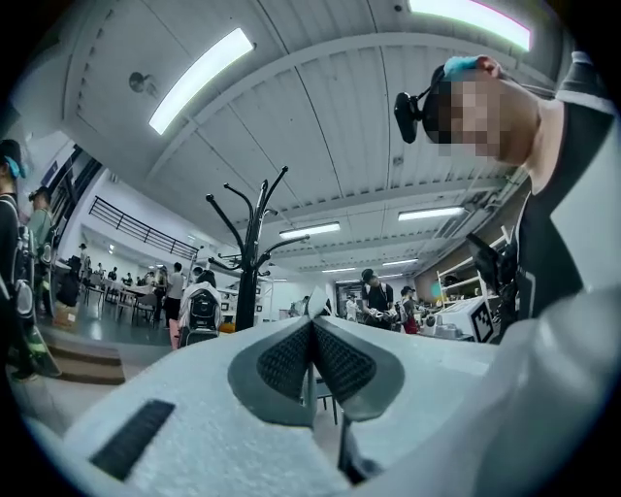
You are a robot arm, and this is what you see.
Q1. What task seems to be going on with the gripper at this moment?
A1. Unclear; the gripper isn't holding anything

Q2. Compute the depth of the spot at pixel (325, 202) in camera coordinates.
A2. 2.47 m

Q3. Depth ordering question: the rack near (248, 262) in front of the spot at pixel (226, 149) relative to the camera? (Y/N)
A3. Y

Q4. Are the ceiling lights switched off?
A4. No, the ceiling lights are on.

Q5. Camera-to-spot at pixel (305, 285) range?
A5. 4.86 m

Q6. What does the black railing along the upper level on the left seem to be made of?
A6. Painted metal

